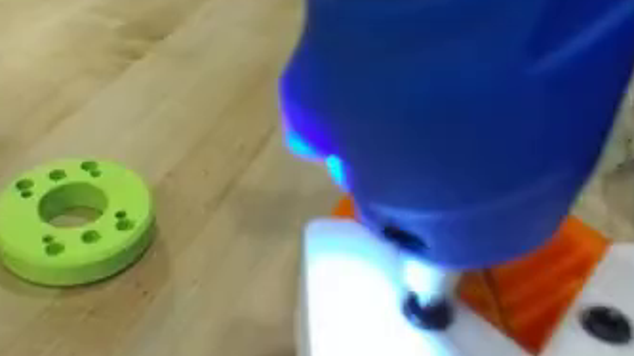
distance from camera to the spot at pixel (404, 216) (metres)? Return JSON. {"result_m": 0.128}
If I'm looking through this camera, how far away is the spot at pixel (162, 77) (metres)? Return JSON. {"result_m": 0.531}
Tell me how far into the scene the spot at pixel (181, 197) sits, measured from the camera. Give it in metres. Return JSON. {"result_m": 0.425}
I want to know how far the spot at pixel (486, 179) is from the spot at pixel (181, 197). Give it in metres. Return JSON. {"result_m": 0.328}
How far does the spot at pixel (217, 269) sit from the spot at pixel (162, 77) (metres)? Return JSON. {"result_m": 0.208}
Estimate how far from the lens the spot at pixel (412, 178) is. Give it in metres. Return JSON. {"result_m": 0.120}
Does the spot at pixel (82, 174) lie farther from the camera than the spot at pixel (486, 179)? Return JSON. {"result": true}
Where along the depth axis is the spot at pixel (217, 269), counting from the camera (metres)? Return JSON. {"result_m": 0.382}
